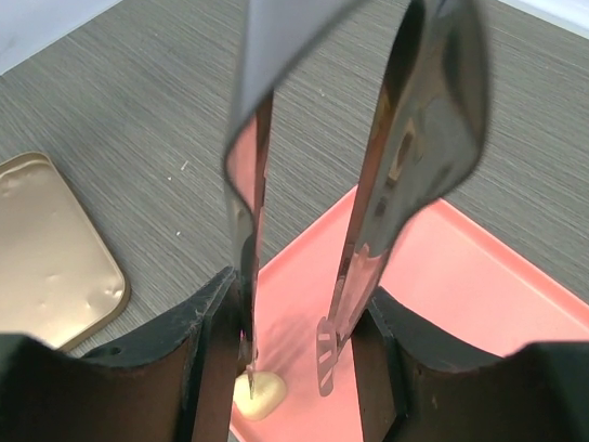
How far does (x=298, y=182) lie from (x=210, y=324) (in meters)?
0.267

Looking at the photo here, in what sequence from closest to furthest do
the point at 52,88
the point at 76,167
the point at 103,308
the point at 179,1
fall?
the point at 103,308, the point at 76,167, the point at 52,88, the point at 179,1

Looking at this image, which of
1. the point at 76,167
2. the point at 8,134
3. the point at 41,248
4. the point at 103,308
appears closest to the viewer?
the point at 103,308

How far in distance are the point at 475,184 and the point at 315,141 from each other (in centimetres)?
13.9

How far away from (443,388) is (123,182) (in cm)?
36.1

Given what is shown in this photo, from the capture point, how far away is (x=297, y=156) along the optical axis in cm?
36.9

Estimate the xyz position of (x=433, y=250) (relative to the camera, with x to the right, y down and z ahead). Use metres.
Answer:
(0.103, 0.022, 0.312)

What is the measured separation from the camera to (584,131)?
1.187 feet

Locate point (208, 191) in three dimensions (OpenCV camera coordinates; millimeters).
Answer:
(-72, -25, 357)

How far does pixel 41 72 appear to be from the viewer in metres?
0.446

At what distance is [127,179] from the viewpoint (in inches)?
14.53

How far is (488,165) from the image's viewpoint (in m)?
0.351

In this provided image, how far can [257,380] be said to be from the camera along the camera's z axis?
263 millimetres

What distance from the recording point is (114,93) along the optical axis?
1.386 ft

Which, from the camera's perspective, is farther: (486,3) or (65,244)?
(486,3)

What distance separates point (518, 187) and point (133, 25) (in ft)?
1.403

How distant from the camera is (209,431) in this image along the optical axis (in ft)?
0.308

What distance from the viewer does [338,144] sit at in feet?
1.222

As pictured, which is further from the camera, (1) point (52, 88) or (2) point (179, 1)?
(2) point (179, 1)

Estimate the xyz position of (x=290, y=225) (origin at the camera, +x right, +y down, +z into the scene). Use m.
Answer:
(-0.003, 0.004, 0.335)

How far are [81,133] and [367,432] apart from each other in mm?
389

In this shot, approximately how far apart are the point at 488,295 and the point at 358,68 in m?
0.248

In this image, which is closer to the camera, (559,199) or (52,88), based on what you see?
(559,199)
